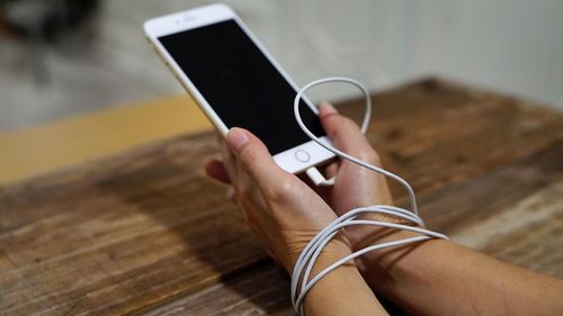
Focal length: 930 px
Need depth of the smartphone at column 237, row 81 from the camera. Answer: 24.8 inches.
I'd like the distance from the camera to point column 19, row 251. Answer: 24.5 inches.
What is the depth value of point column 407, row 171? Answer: 29.4 inches.
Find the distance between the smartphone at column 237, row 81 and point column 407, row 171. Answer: 7.4 inches.
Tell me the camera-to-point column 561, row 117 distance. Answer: 34.0 inches.
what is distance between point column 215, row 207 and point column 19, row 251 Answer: 5.8 inches.
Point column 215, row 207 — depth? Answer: 27.2 inches.
